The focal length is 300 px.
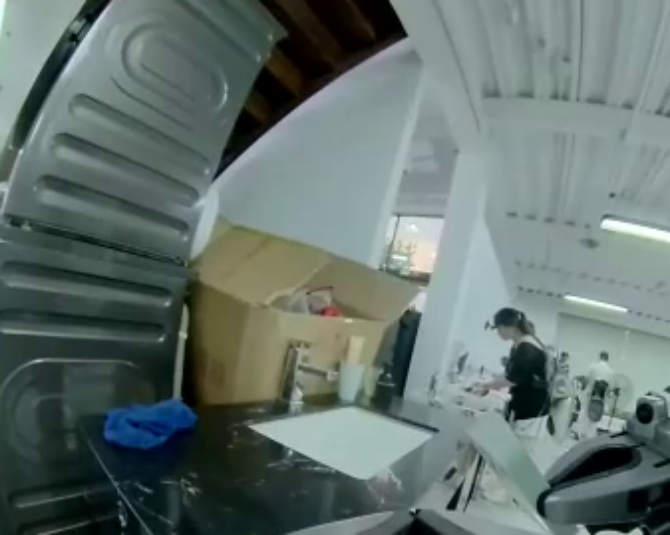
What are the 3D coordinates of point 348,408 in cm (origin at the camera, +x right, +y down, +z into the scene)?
(2.7, 40.7, 81.4)

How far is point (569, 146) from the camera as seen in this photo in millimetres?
2039

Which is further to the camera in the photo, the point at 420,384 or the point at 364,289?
the point at 420,384

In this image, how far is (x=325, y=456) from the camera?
0.460m

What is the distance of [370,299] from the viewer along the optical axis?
50.55 inches

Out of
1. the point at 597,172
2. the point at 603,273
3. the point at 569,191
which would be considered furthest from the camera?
the point at 603,273

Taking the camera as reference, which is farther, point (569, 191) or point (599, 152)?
point (569, 191)

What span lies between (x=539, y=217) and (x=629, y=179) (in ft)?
4.368

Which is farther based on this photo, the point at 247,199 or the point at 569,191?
the point at 569,191

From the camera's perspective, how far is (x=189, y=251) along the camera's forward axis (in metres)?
0.859

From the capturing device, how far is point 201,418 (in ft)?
1.753

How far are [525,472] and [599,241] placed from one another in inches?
136.59

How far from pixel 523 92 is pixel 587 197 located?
1.450 metres

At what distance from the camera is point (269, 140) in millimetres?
2301

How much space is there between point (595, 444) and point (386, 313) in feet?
3.473

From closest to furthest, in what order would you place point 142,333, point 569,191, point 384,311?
point 142,333 → point 384,311 → point 569,191

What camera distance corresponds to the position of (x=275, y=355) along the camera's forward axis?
785mm

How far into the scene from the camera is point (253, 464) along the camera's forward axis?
1.280ft

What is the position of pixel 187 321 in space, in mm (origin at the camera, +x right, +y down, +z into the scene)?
(-438, 139, 882)

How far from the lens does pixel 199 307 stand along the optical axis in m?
0.921

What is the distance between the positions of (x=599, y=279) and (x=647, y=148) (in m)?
3.012

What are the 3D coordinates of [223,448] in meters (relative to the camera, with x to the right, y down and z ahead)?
(-0.193, 0.273, 0.427)

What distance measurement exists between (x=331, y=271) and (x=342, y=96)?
50.47 inches
